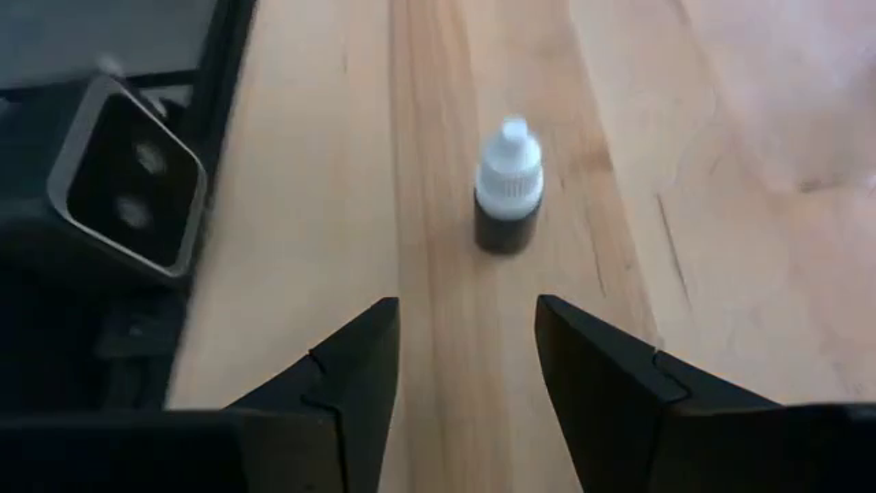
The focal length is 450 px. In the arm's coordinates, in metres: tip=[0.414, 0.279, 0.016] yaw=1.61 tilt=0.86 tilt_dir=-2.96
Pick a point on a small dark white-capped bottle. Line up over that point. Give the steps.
Small dark white-capped bottle: pixel (509, 203)
Where the gripper would land: (483, 344)
Error right in the image ≈ 0.010 m
Error up in the image ≈ 0.027 m
Image right, in the arm's axes = (cos(yaw), sin(yaw)) = (cos(1.61), sin(1.61)) = (-0.039, 0.999)
Image up, in the arm's axes = (-sin(yaw), cos(yaw)) = (-0.999, -0.039)
Move = error right · image right + error up · image up = 0.010 · (-0.039, 0.999) + 0.027 · (-0.999, -0.039) = (-0.027, 0.009) m
Target = tip + move = (0.414, 0.279) + (-0.027, 0.009) = (0.387, 0.288) m
Distance to move = √((-0.027)² + 0.009²) = 0.028 m
Lined up before moving (within 0.02 m)? 0.028 ≥ 0.02, so no
